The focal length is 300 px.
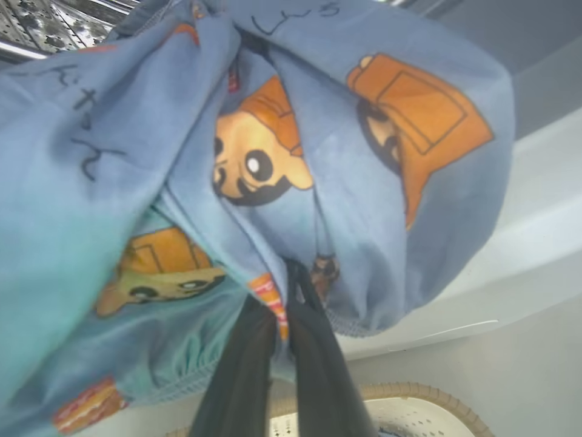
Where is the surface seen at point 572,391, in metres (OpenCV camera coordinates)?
(0.336, 0.206, 0.348)

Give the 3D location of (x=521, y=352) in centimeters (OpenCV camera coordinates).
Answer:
(28.9, 16.8, 37.3)

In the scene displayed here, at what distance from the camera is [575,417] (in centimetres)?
33.3

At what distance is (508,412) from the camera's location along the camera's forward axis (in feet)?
1.107

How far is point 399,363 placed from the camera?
36.6 cm

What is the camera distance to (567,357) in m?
0.368

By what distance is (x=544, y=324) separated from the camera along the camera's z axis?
39.2 centimetres

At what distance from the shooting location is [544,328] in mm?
389

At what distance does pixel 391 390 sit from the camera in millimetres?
241

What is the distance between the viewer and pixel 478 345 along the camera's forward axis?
37.9 cm

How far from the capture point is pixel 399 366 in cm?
36.5
